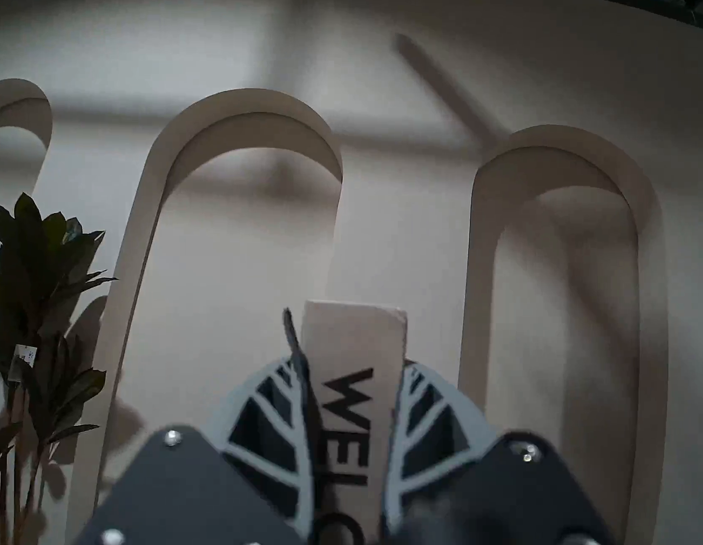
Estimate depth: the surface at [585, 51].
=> 1.66 metres.
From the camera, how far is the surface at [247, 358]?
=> 1.59 metres.
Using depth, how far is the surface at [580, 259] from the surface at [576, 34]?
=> 1.03 metres.
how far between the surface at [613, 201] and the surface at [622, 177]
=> 0.11 metres.
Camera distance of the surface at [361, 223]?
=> 1.50 metres.
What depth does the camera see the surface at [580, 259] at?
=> 1.66 metres.
